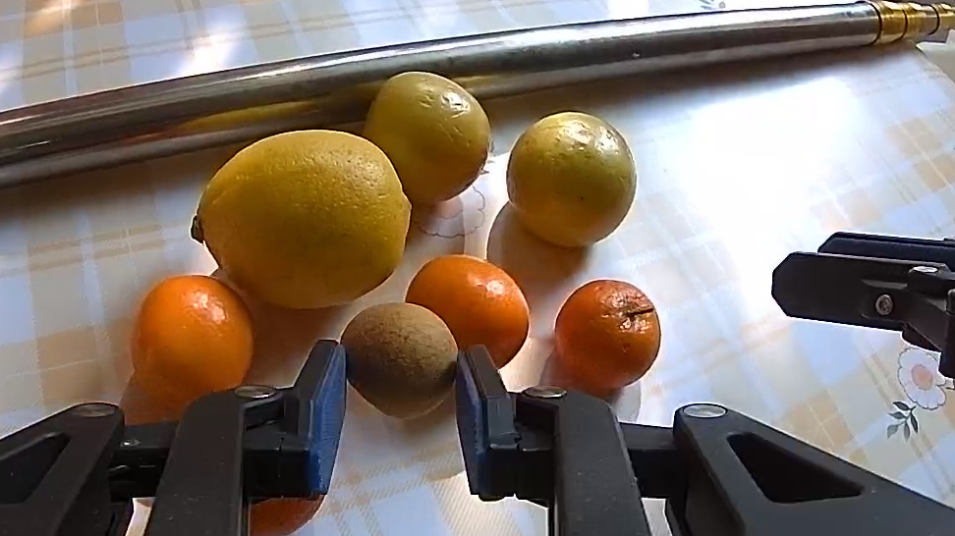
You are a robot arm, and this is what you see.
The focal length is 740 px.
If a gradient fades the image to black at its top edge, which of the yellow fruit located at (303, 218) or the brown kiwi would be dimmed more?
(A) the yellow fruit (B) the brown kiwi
(A) the yellow fruit
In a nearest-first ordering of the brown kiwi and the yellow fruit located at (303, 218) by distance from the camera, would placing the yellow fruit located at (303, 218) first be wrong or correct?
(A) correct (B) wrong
(B) wrong
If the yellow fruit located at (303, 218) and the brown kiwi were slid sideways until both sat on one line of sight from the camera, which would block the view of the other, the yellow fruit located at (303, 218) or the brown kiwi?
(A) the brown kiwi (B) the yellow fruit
(A) the brown kiwi
